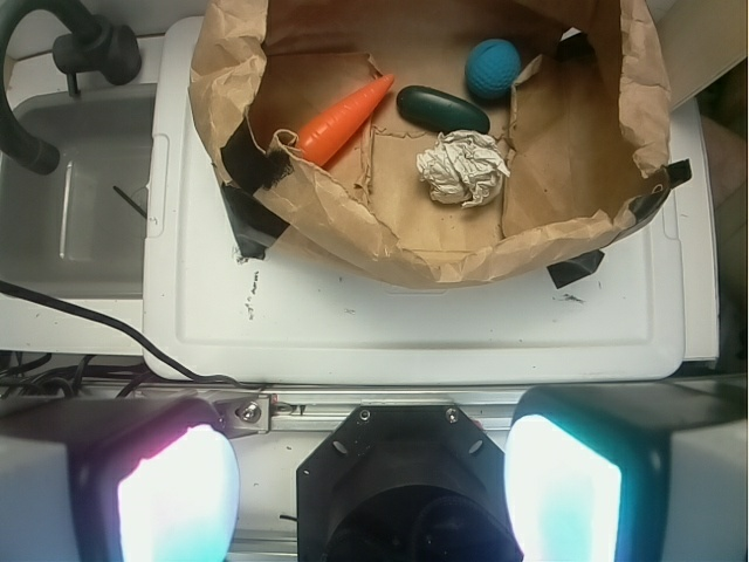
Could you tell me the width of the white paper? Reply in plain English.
The estimated width of the white paper is 2.0 inches.
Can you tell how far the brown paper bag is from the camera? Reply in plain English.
Looking through the camera, the brown paper bag is about 6.4 inches away.
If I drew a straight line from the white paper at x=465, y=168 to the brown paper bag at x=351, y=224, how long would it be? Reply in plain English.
A straight line from the white paper to the brown paper bag would be 5.1 inches long.
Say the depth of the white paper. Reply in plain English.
The distance between the camera and the white paper comes out to 10.0 inches.
